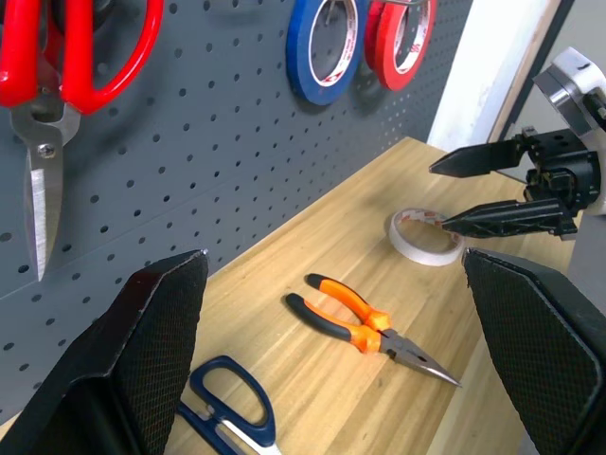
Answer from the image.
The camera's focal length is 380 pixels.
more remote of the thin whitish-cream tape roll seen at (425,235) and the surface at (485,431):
thin whitish-cream tape roll seen at (425,235)
